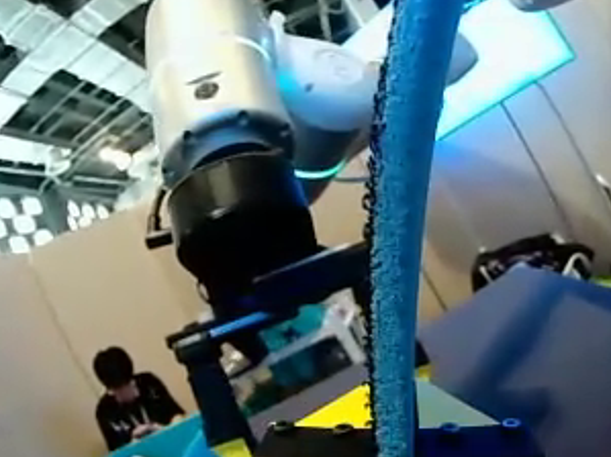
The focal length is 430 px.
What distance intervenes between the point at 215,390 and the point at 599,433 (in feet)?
1.130

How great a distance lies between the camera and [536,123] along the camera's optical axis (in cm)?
189.0

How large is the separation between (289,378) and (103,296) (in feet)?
4.139

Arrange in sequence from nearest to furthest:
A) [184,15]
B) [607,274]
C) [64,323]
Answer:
1. [184,15]
2. [607,274]
3. [64,323]

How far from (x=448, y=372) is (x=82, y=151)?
708.0 cm

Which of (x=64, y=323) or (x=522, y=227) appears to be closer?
(x=522, y=227)

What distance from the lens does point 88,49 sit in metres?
4.429

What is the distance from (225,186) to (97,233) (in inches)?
106.86

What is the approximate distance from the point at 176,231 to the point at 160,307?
2.648 metres

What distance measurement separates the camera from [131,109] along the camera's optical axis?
20.373 feet

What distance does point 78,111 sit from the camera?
18.658ft

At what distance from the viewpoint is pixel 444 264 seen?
2.165 metres

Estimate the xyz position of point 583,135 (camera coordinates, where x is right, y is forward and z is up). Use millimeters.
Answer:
(1414, 1861, 487)

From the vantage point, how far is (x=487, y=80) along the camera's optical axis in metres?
1.586

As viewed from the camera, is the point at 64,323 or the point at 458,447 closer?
the point at 458,447

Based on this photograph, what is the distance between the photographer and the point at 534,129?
1.900 metres

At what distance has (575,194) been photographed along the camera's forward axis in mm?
1876

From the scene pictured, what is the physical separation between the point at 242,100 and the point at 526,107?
2.058 meters

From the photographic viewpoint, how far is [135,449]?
0.721 metres

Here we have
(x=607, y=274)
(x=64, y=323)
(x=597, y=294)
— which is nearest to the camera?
(x=597, y=294)

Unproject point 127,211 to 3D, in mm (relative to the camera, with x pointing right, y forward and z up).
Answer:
(-1215, 2761, 107)

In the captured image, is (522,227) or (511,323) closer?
(511,323)

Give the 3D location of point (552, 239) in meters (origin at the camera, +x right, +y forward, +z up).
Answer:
(1.038, 1.617, -0.054)
